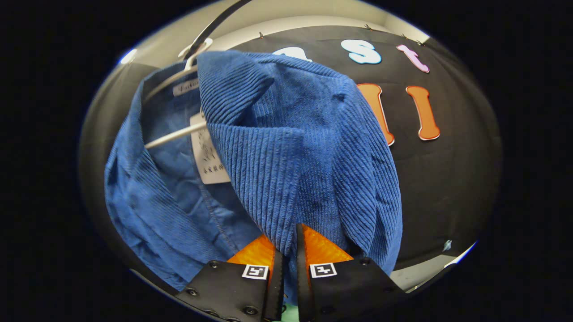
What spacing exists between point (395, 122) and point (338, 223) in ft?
1.782

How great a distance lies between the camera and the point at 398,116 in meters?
0.421

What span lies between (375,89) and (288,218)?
2.081ft

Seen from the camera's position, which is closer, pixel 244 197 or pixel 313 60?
pixel 244 197

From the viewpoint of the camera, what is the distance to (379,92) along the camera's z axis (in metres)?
0.429

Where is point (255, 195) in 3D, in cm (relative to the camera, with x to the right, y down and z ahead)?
(-2.0, 2.2, 8.6)

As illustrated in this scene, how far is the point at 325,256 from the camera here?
7.5 centimetres

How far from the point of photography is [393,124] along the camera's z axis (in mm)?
432

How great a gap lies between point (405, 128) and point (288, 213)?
610 mm

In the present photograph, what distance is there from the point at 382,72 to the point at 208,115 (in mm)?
731

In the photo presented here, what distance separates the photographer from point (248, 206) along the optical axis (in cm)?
9.0

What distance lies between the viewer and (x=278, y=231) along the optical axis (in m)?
0.086

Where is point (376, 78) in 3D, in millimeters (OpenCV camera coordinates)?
(385, -428, 426)

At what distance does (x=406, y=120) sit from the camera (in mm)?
411

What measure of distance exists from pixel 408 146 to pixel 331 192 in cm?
53.7

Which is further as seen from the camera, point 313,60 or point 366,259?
point 313,60

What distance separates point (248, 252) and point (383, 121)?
1.954 feet

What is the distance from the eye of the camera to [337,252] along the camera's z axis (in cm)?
7.6

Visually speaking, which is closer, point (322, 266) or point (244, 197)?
point (322, 266)

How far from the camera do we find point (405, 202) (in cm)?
43.9

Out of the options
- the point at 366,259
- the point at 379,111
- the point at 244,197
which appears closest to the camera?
the point at 366,259

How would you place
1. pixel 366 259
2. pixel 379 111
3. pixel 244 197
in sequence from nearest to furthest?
1. pixel 366 259
2. pixel 244 197
3. pixel 379 111

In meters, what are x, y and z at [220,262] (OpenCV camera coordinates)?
(-0.039, 0.064, 0.057)
